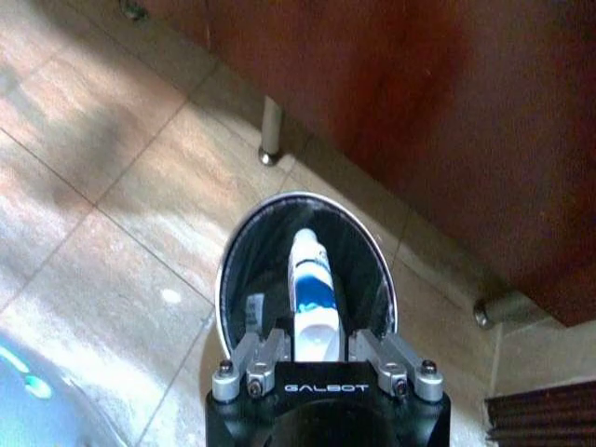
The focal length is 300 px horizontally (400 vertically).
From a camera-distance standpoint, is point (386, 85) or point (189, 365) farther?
point (189, 365)

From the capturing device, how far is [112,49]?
0.794m

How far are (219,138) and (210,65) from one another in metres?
0.193

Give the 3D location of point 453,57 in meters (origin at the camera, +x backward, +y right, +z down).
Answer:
(-0.387, 0.195, -0.166)

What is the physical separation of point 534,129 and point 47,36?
3.464ft

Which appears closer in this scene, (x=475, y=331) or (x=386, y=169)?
(x=386, y=169)

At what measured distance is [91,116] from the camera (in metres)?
0.713

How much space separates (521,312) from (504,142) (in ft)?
1.246

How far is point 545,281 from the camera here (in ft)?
1.701

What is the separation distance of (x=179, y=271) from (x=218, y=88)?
399 mm

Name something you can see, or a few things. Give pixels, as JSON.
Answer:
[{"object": "white-blue mini tube", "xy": [310, 277]}, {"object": "black trash bin", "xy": [231, 270]}]

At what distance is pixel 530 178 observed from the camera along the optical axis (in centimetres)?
42.8

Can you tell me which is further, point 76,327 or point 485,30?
point 76,327

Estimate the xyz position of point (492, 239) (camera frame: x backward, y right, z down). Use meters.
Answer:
(-0.519, 0.328, 0.013)

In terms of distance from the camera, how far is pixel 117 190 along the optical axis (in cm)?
66.4

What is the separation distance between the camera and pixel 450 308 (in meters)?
0.729

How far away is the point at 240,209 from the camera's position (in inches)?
28.11

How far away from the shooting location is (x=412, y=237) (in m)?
0.775
